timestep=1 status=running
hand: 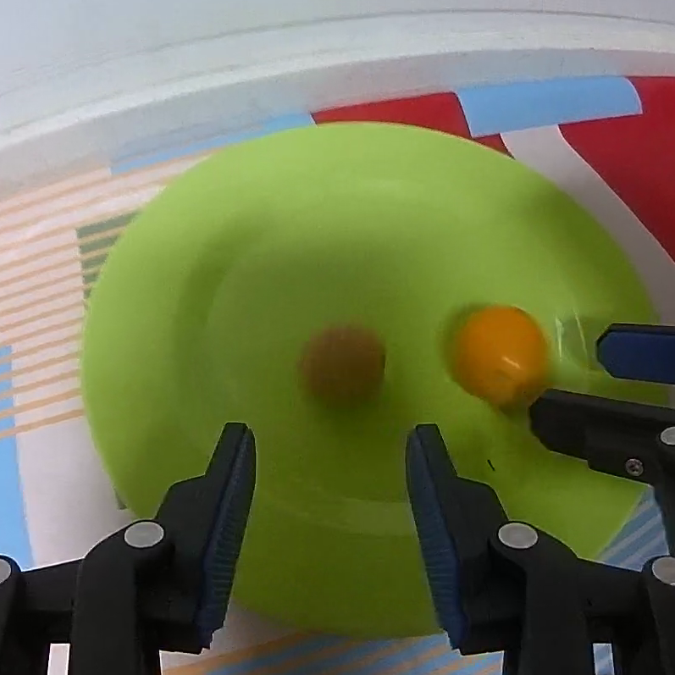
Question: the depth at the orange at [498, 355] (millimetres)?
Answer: 166

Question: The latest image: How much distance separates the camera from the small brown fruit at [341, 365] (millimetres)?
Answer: 166

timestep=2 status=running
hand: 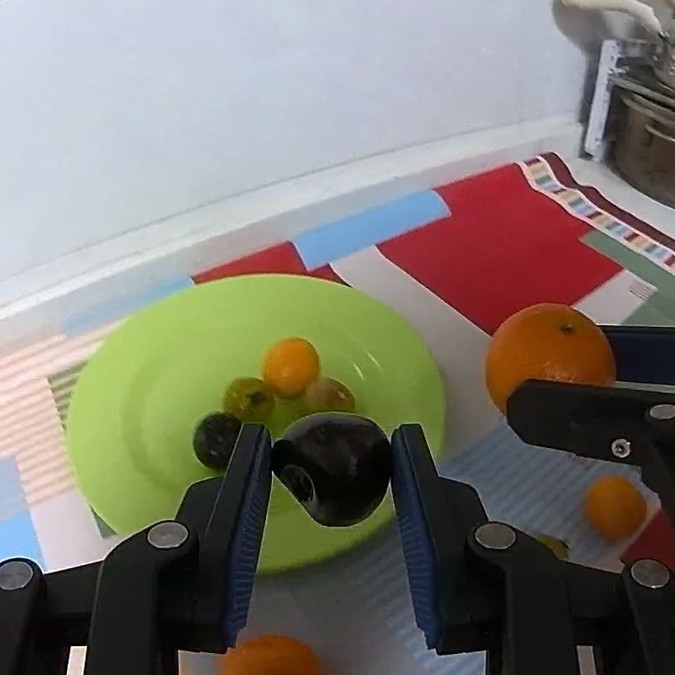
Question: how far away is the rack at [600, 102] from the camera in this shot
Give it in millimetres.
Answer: 544

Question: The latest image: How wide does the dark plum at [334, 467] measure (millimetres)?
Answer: 25

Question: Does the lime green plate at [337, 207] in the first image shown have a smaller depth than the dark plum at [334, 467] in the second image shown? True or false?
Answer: False

